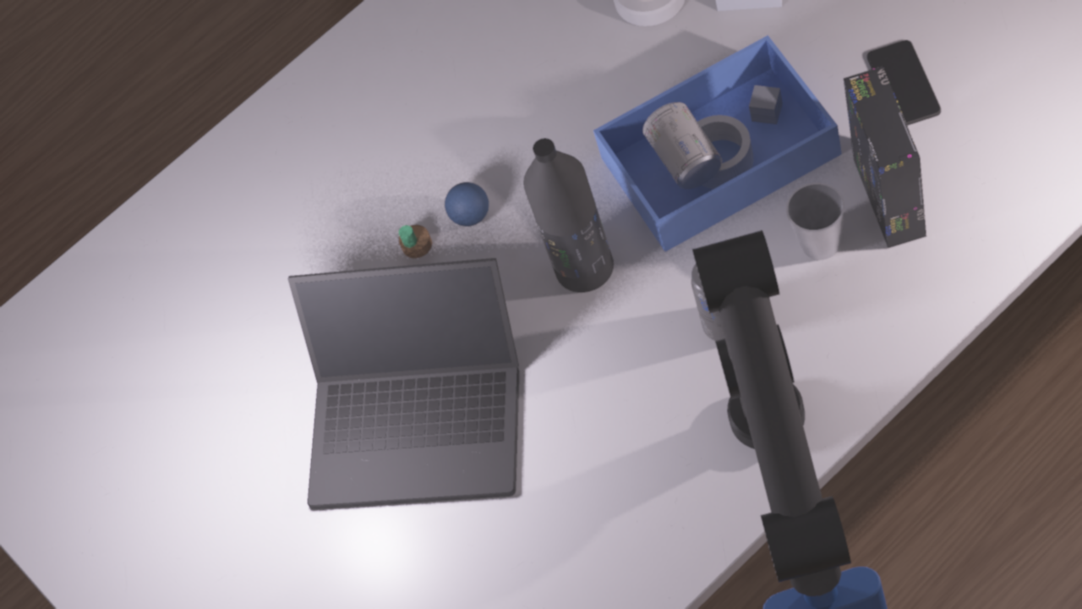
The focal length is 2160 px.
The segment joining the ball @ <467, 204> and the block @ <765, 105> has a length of 0.47 m.
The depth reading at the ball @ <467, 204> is 3.19 m.
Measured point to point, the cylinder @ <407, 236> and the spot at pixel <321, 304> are 0.20 m apart.
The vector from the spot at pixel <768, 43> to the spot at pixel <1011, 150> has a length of 0.39 m.
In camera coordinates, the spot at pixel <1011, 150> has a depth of 3.13 m.
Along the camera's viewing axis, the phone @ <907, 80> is 3.21 m out.
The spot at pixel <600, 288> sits 3.15 m from the camera.
